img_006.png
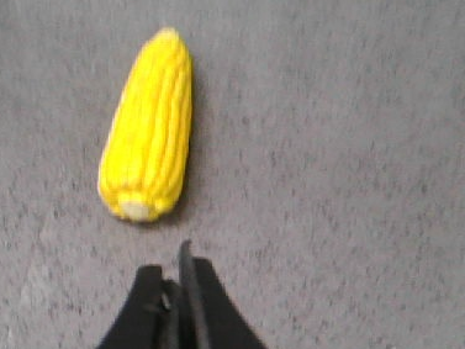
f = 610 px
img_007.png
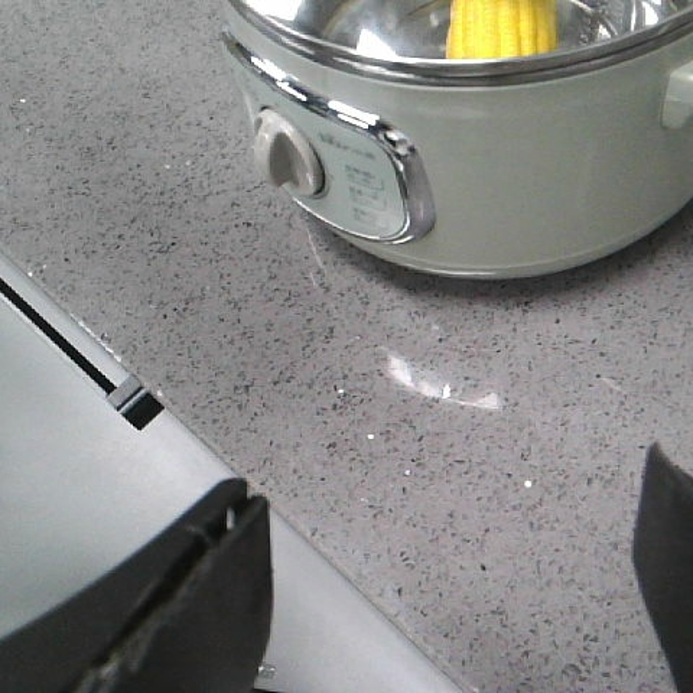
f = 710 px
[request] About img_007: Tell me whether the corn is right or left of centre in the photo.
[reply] Right.
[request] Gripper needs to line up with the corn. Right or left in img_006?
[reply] Left.
